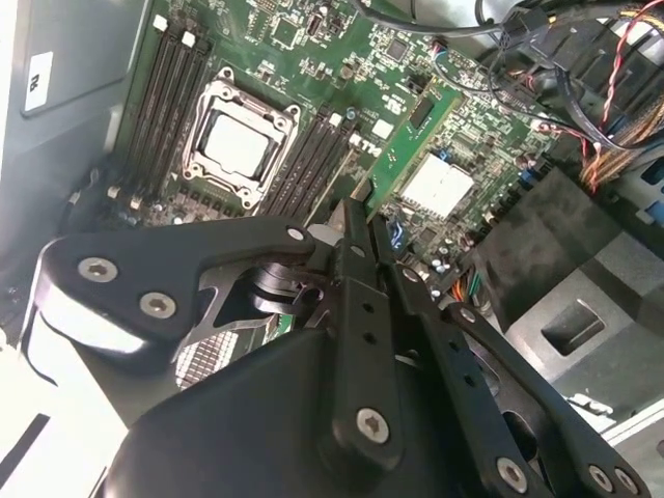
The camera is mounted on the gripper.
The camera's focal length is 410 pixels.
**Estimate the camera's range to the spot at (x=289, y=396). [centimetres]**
7cm.

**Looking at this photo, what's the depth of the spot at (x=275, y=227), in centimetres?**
12cm.

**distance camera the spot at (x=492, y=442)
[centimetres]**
7cm.

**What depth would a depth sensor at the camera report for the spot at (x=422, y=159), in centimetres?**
33cm.

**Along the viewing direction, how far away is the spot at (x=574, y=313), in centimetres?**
24cm.

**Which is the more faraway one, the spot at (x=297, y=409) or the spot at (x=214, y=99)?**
The spot at (x=214, y=99).

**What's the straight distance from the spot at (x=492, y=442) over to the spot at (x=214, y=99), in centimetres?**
30cm.

